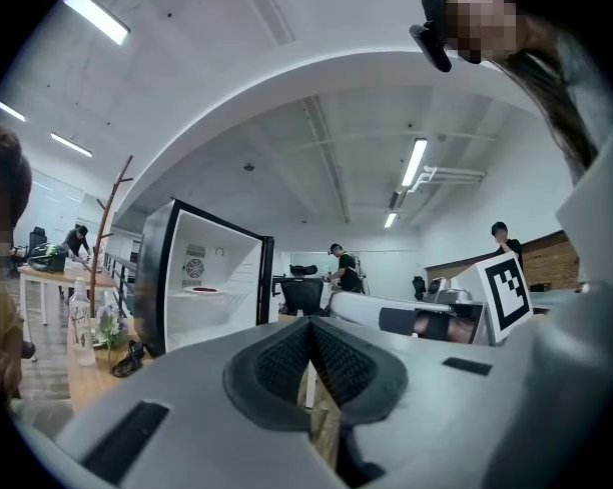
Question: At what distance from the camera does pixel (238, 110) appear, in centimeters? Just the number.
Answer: 80.0

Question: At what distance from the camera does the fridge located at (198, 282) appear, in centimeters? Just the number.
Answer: 54.7

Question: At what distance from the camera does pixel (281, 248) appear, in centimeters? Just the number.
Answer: 576.4

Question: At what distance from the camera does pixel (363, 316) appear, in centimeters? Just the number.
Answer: 10.7

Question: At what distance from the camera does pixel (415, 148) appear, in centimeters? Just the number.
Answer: 167.8

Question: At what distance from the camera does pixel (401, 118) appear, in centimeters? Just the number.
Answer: 167.4

